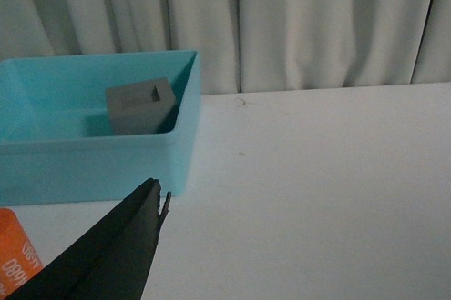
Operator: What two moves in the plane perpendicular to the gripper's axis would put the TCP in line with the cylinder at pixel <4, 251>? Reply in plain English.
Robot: In the gripper's frame, pointing the fingers straight at the cylinder at pixel <4, 251> calls for a shift of 23.6 cm to the left and 20.3 cm down.
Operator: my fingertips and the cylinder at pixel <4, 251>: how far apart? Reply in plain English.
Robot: From the fingertips, the distance to the cylinder at pixel <4, 251> comes to 33.7 cm.
